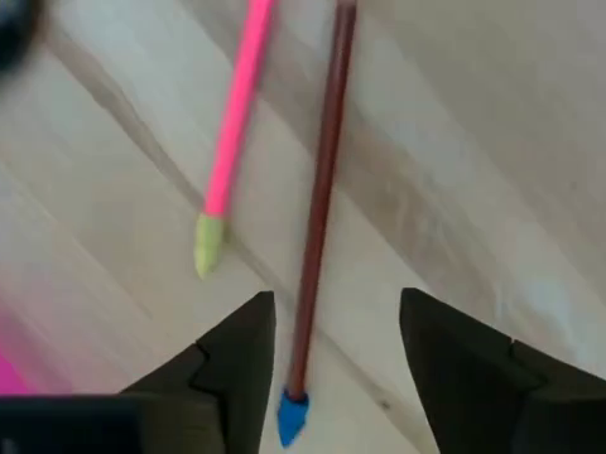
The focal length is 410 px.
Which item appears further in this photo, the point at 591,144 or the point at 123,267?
the point at 123,267

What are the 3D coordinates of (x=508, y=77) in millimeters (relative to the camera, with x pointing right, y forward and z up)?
(72, 144, 52)

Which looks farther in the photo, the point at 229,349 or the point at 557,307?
the point at 557,307

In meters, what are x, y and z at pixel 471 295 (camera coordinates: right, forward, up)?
(0.066, 0.160, -0.027)

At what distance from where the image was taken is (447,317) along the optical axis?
87 millimetres

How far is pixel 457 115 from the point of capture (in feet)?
0.48

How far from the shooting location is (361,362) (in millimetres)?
169

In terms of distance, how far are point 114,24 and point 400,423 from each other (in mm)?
195

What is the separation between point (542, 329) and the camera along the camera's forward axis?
161 mm

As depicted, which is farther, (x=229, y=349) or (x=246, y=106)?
(x=246, y=106)

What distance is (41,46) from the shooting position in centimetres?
15.2

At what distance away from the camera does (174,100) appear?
0.15m

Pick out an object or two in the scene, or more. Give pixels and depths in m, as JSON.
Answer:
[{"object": "pink pencil", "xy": [234, 126], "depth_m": 0.151}]

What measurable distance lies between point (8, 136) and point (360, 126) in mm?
139

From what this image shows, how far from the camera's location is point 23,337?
0.583ft

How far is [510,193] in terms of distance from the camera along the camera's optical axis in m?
0.15

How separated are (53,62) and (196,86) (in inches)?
2.20

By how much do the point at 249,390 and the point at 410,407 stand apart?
0.12 meters
